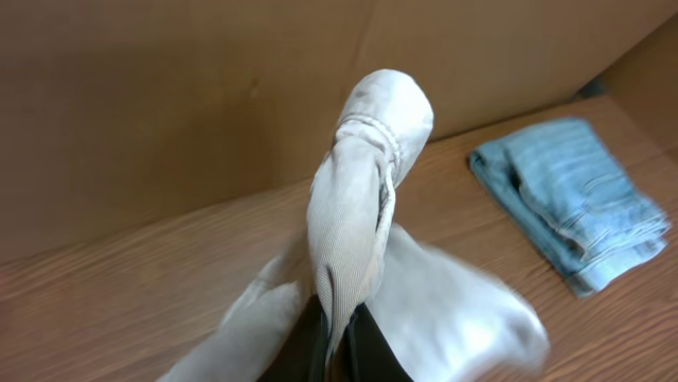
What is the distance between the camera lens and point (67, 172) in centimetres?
31.1

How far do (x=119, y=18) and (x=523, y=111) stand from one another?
0.695 meters

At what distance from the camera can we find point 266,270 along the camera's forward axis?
452 millimetres

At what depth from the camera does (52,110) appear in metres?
0.250

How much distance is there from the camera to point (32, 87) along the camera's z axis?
228 mm

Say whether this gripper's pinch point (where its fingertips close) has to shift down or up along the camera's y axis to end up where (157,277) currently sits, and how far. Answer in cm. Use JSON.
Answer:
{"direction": "down", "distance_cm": 7.4}

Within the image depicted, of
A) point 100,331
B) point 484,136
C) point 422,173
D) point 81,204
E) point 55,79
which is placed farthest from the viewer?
point 484,136

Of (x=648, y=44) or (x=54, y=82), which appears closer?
(x=54, y=82)

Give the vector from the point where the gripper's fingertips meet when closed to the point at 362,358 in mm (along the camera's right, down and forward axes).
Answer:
(5, -4, -34)

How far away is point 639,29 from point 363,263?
753mm

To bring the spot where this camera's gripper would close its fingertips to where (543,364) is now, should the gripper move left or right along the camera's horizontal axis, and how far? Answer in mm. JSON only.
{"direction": "right", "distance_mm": 274}

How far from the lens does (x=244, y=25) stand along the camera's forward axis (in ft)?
0.827

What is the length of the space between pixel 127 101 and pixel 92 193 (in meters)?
0.144

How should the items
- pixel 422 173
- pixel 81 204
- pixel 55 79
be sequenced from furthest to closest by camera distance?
pixel 422 173 → pixel 81 204 → pixel 55 79

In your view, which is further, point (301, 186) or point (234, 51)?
point (301, 186)

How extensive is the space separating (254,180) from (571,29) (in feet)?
1.580

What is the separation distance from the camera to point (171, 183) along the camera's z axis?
395mm

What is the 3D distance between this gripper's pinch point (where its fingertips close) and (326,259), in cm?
1.5

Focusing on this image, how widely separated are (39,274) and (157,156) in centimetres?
23.5

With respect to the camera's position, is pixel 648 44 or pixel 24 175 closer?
pixel 24 175

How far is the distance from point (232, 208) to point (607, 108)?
80.5cm

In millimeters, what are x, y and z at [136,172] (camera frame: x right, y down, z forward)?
(-211, -20, 352)

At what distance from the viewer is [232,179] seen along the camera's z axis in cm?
44.4

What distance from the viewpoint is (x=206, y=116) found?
31.9 centimetres

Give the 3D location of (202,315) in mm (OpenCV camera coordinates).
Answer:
(-169, 151, 419)

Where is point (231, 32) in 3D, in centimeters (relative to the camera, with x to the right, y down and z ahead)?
(-8.1, -11.8, 25.2)

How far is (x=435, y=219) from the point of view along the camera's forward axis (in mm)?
540
